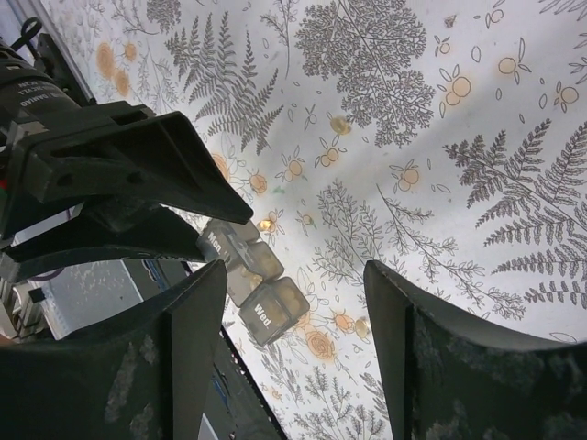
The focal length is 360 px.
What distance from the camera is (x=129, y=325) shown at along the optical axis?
0.08 m

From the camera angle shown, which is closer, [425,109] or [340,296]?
[425,109]

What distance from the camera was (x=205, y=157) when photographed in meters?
0.23

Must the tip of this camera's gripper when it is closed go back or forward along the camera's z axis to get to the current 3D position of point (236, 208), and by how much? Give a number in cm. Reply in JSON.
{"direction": "forward", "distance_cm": 7.8}

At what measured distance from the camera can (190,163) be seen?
0.22m

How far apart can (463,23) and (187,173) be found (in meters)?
0.18

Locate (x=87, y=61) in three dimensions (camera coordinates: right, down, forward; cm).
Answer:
(-26.1, -20.2, 44.3)

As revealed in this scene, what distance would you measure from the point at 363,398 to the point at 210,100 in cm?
29.8

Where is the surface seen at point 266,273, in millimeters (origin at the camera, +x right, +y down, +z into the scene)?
(-18, 30, 217)

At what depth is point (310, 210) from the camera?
0.958ft

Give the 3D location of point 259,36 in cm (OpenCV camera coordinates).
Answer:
(-3.0, -14.8, 28.2)

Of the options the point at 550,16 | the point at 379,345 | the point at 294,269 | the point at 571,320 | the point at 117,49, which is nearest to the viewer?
the point at 379,345

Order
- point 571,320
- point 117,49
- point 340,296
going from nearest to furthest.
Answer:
point 571,320, point 340,296, point 117,49

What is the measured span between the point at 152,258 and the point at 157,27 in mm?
251

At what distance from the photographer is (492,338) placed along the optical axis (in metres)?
0.07

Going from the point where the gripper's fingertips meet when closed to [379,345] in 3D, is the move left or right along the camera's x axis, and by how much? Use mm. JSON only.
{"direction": "right", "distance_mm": 31}

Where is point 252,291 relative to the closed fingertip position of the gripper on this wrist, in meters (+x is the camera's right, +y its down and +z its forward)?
(-0.025, 0.022, 0.071)

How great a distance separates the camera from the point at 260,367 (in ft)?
1.24

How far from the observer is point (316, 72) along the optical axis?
0.853ft

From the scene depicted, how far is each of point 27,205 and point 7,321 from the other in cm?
98.6

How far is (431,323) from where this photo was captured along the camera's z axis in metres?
0.08

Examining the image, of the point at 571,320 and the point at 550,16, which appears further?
the point at 571,320

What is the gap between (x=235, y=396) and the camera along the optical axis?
415mm

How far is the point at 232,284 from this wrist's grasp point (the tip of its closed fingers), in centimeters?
9.4

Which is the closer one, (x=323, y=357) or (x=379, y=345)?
(x=379, y=345)

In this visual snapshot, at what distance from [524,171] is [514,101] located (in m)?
0.04

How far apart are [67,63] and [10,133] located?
41.1cm
